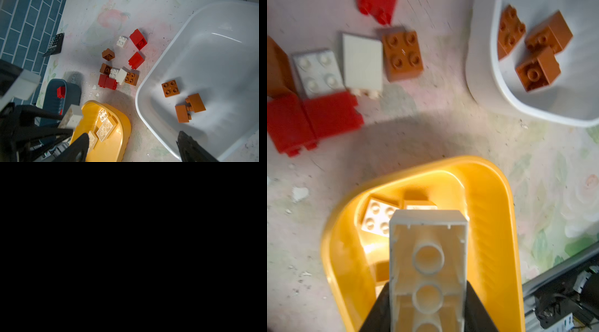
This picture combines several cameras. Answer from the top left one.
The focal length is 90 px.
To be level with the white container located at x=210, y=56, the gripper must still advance 0.143 m.
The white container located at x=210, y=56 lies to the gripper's right.
